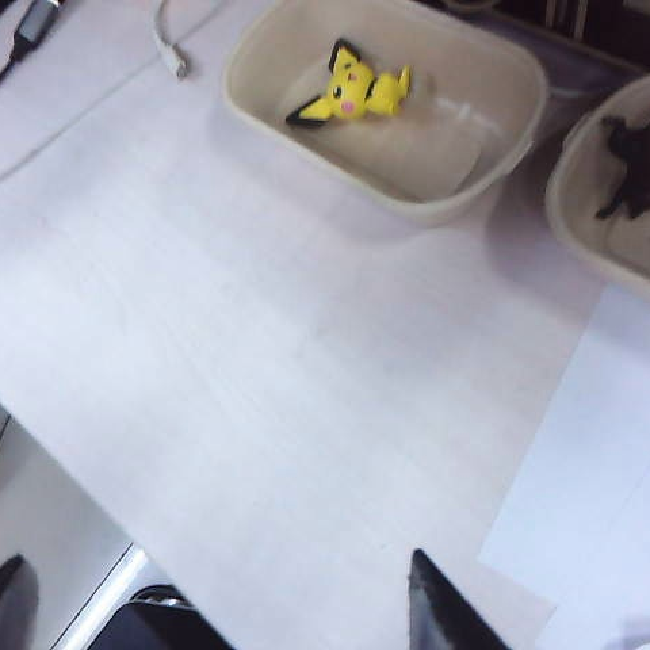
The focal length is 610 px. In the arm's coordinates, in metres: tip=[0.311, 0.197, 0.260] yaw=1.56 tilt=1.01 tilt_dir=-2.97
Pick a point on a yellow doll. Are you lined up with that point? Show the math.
Yellow doll: pixel (358, 94)
Spot straight below the gripper: (398, 599)
Offset right in the picture ≈ -0.004 m
Offset up in the picture ≈ 0.280 m
Picture right, in the arm's axes = (cos(yaw), sin(yaw)) = (cos(1.56), sin(1.56)) = (0.011, 1.000)
Picture up, in the arm's axes = (-sin(yaw), cos(yaw)) = (-1.000, 0.011)
Move = offset right * picture right + offset up * picture up = -0.004 * (0.011, 1.000) + 0.280 * (-1.000, 0.011) = (-0.280, -0.001) m
New position = tip + move = (0.311, 0.197) + (-0.280, -0.001) = (0.031, 0.196) m
Length of the move = sqrt((-0.280)^2 + (-0.001)^2) = 0.280 m
Lined up (within 0.02 m)? 0.280 >= 0.02, so no
